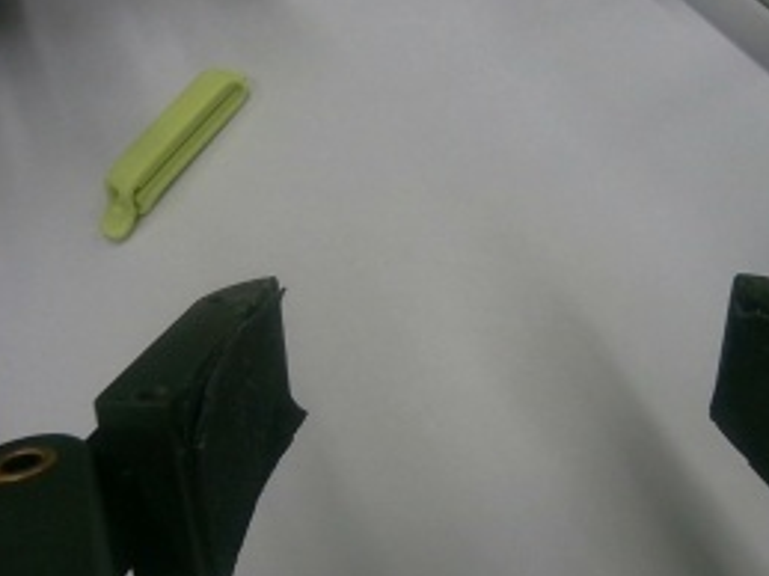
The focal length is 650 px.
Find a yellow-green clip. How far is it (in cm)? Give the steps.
Location: (209, 102)
Opposite edges: (101, 220), (233, 72)
Span in the image = √((233 − 101)² + (220 − 72)²) = 198 px
Real span ≈ 6.4 cm
Depth = focal length × real span / span in the image = 650 × 6.4 / 198 = 21.0 cm
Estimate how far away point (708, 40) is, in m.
0.180
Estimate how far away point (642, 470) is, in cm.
14.1
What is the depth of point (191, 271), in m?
0.194
